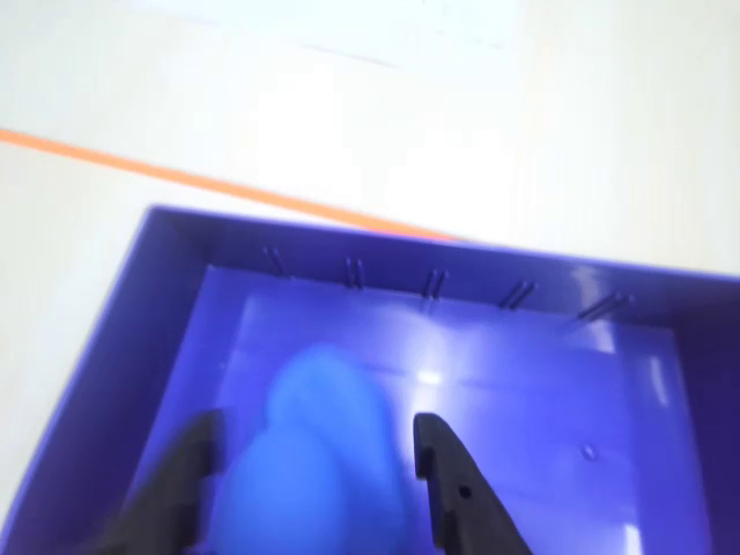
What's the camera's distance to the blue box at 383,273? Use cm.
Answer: roughly 19.4 cm
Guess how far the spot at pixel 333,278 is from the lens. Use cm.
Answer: roughly 20.8 cm
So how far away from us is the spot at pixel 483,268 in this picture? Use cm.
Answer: roughly 17.4 cm
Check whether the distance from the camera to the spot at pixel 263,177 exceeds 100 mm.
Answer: yes
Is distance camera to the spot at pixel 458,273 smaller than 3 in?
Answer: no
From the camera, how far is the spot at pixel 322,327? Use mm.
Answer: roughly 203 mm
